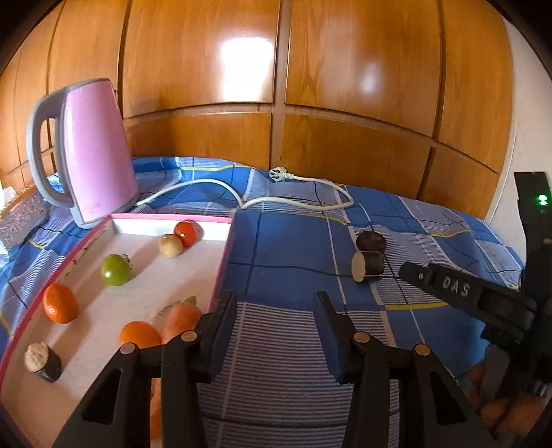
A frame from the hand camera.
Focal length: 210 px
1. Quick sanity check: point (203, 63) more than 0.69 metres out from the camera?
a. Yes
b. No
b. No
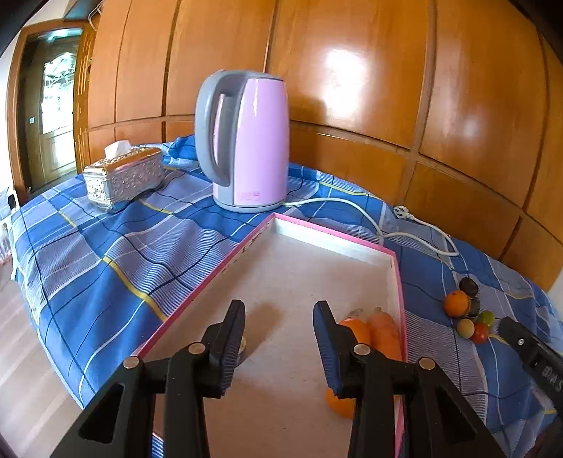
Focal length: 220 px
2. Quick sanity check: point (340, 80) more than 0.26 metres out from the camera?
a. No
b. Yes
b. Yes
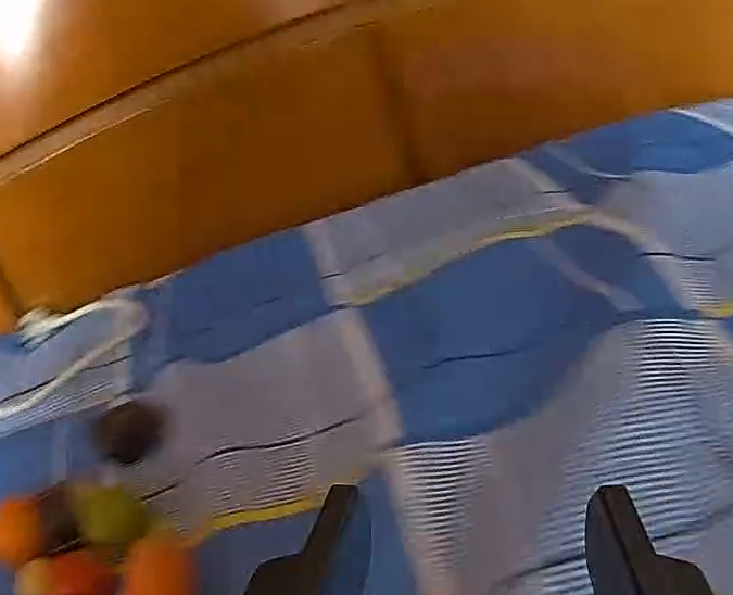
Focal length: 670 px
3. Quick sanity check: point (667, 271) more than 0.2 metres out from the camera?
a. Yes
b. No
a. Yes
